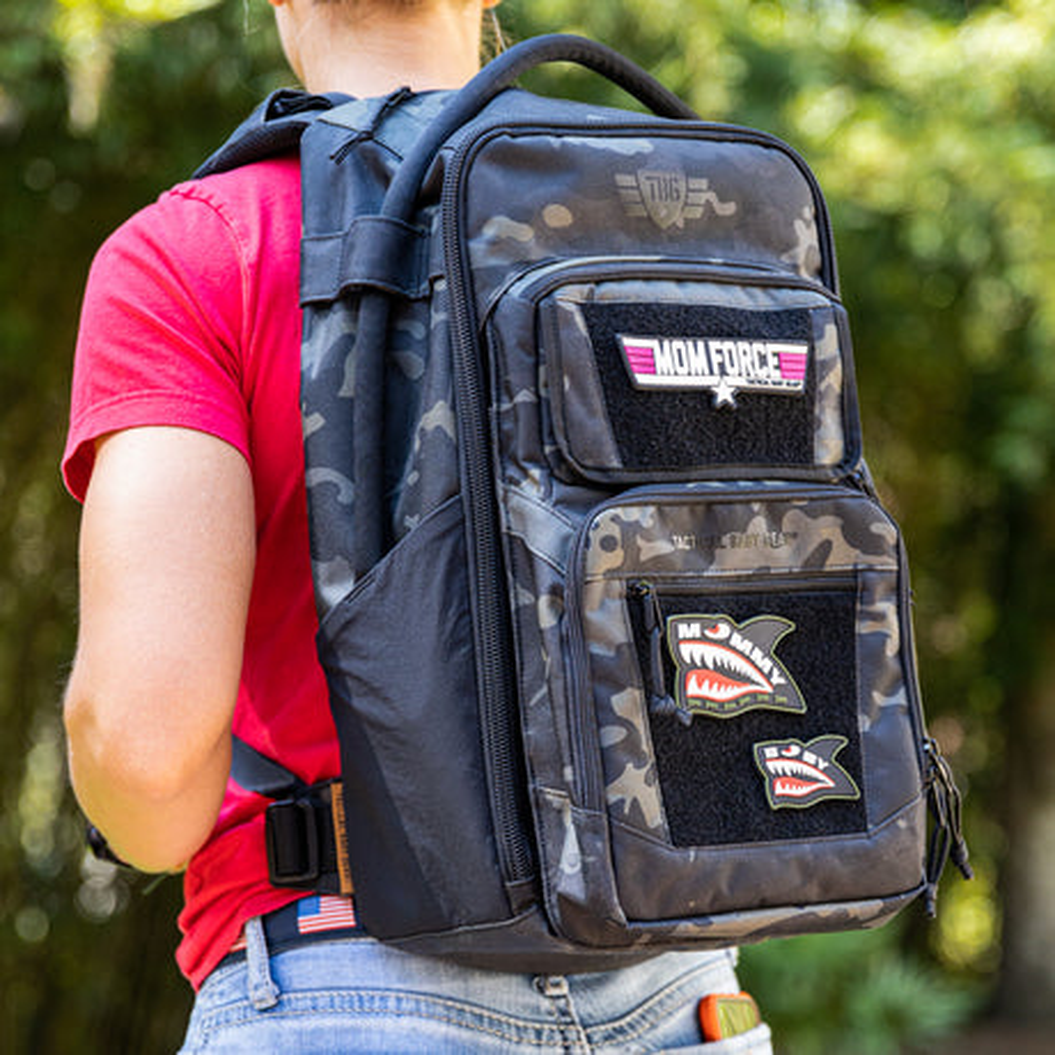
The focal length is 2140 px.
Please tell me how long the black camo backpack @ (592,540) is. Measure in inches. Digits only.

21.2

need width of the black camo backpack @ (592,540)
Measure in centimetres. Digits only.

33.7

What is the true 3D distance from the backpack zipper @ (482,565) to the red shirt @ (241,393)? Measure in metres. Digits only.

0.183

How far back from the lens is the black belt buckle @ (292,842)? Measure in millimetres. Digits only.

1277

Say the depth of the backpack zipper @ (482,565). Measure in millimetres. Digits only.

1260

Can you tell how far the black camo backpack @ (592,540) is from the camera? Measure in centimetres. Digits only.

124.8

